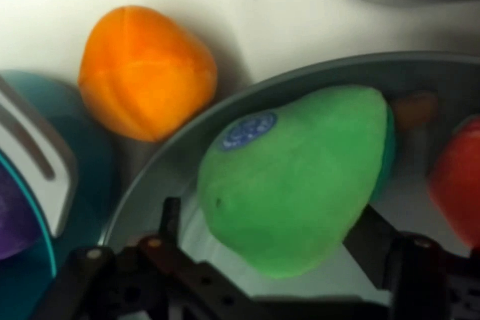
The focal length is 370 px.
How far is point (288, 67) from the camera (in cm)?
16.5
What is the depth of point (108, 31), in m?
0.140
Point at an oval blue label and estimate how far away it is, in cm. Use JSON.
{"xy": [247, 130], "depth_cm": 13.0}
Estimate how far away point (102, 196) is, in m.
0.164
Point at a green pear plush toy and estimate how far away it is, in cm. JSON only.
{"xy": [299, 186], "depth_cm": 11.7}
